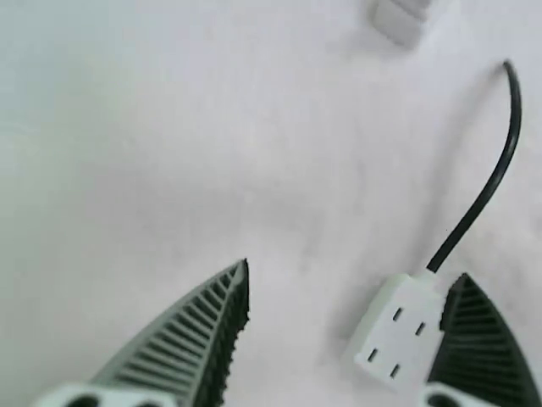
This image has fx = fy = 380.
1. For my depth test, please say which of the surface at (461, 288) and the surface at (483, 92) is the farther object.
The surface at (483, 92) is the farther one.
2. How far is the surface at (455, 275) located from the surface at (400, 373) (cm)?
Close to 5.7 cm.
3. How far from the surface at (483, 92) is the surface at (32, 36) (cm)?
Straight line: 26.6 cm.
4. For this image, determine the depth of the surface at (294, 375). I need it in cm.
The surface at (294, 375) sits about 19.4 cm away.
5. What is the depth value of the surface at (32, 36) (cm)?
Looks like 23.3 cm.
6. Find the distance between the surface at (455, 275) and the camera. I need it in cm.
19.6 cm or so.
